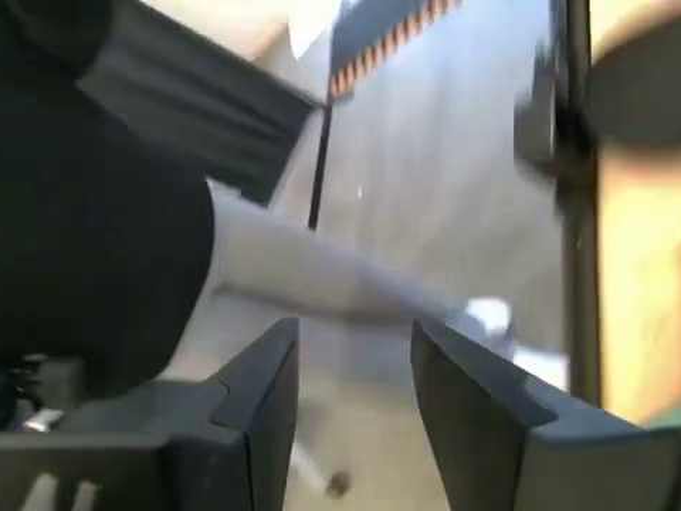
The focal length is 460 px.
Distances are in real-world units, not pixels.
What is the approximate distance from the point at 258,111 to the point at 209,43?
38.5 cm

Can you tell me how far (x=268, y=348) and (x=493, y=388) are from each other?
1.55 inches

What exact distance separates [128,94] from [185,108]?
25.0cm

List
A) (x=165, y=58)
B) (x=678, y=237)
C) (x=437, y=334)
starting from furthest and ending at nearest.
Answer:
(x=165, y=58)
(x=678, y=237)
(x=437, y=334)

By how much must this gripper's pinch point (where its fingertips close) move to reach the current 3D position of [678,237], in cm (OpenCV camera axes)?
(18.1, -2.9, 15.1)

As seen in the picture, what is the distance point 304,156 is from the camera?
92.74 inches

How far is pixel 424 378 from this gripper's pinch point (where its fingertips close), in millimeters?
20

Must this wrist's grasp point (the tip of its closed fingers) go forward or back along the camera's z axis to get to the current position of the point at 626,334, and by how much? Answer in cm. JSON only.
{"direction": "forward", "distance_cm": 15.7}

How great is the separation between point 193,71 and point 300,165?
66.9cm

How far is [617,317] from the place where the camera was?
273 mm

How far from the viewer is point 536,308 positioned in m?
1.194

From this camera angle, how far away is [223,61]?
206.8 cm

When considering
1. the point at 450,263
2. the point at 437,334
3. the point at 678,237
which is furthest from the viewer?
the point at 450,263

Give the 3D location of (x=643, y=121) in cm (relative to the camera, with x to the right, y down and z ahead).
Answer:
(18.0, -8.0, 28.2)

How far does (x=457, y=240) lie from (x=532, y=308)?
32.9cm

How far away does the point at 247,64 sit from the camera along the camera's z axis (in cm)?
213.9

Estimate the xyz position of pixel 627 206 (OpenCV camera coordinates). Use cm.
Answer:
(17.2, -2.9, 28.4)

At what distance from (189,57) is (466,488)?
7.260 ft

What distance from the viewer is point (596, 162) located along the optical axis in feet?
0.992

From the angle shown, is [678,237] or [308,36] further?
[308,36]

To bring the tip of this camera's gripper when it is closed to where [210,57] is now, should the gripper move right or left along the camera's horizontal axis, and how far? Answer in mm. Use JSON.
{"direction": "left", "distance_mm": 589}

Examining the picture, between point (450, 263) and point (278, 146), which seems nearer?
point (450, 263)

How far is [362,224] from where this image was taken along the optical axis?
1831 mm

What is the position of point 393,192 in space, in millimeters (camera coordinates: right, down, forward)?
(196, -236, 1736)

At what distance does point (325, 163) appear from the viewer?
7.135 feet

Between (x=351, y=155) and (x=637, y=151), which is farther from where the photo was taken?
(x=351, y=155)

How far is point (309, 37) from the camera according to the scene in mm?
2662
